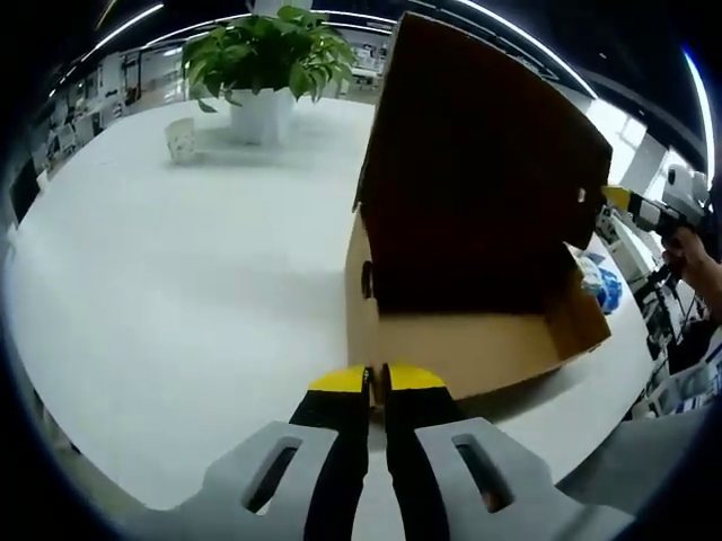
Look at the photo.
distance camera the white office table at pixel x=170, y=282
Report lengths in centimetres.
19.6 cm
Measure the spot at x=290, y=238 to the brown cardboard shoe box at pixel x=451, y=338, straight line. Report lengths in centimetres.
21.2 cm
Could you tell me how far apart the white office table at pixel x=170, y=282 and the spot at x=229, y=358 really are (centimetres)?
12.0 cm
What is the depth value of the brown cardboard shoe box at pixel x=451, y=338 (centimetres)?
21.6 cm
